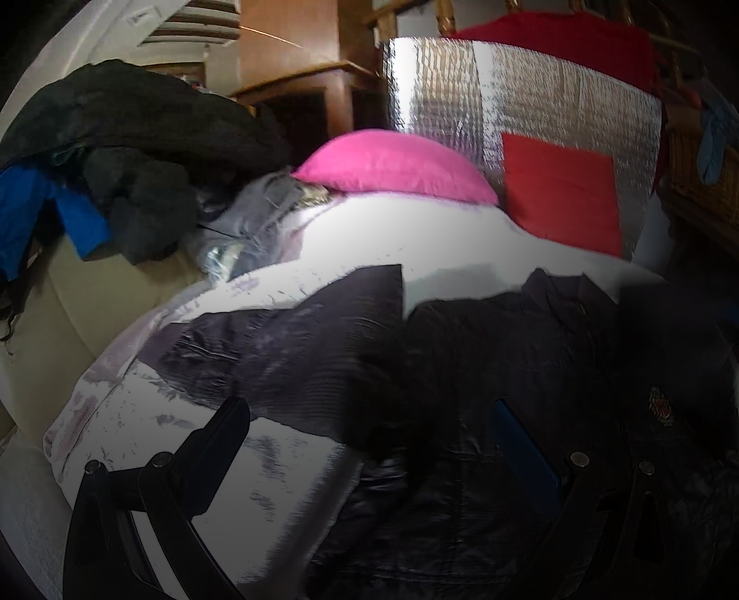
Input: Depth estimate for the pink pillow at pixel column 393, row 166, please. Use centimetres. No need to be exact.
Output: about 51 centimetres
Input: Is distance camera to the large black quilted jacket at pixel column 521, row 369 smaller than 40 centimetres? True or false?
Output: true
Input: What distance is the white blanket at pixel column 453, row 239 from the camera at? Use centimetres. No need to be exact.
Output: about 52 centimetres
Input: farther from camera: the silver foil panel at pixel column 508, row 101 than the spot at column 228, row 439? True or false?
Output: true
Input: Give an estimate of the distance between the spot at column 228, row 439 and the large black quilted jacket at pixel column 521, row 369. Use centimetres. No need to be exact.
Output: about 23 centimetres
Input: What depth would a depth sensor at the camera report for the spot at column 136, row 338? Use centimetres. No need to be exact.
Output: about 34 centimetres
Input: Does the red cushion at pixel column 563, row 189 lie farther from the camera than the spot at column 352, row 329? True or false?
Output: true
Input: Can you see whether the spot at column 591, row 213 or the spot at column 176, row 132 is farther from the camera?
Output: the spot at column 591, row 213
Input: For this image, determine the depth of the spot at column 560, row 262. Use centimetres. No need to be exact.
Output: about 46 centimetres
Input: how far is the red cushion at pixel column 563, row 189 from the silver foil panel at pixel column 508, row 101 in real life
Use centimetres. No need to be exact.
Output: about 36 centimetres
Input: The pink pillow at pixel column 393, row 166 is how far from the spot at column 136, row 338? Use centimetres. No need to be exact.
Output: about 56 centimetres
